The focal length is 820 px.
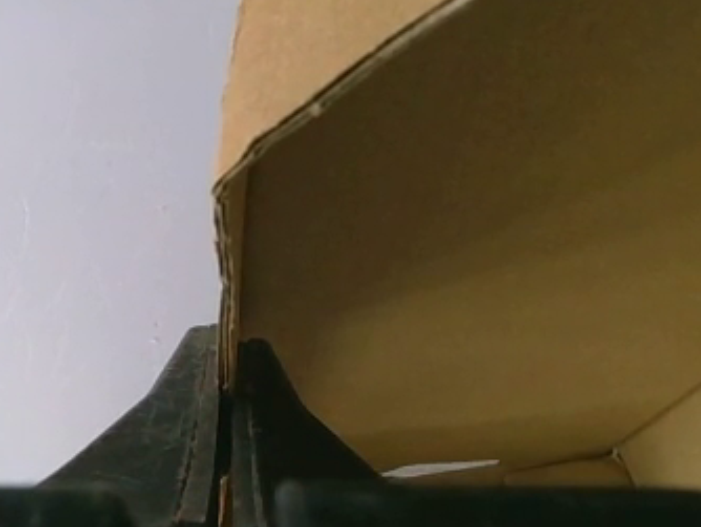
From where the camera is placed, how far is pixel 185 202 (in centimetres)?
80.4

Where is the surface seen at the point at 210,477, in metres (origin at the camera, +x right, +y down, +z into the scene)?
(-0.015, 0.023, 0.088)

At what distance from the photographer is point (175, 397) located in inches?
4.26

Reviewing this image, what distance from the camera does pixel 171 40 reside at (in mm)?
839

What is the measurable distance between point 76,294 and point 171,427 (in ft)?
2.323

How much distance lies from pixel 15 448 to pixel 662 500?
0.773 m

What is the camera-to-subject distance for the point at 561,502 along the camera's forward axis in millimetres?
36

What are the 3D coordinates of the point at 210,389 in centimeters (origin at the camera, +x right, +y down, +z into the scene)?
(-1.9, 1.7, 11.3)

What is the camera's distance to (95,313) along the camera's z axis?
76.3 cm

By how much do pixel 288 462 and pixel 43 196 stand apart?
2.475 feet

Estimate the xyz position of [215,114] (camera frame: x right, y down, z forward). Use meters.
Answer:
(-0.139, -0.152, 0.830)

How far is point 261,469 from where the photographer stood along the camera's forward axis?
8.6 cm

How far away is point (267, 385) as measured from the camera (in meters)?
0.115

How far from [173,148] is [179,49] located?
11.0cm

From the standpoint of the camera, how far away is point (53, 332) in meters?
0.751

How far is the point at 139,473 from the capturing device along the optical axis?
0.083 meters
